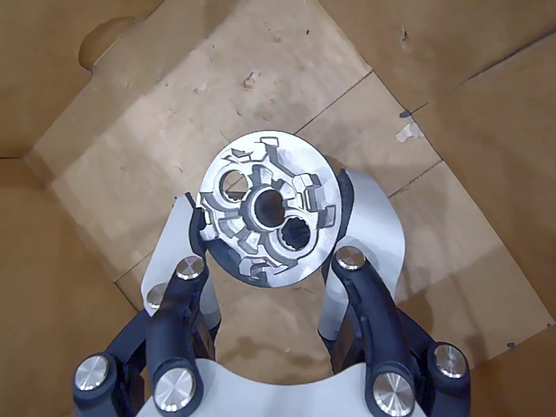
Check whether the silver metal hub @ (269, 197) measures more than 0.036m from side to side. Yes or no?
yes
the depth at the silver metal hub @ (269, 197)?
approx. 0.112m
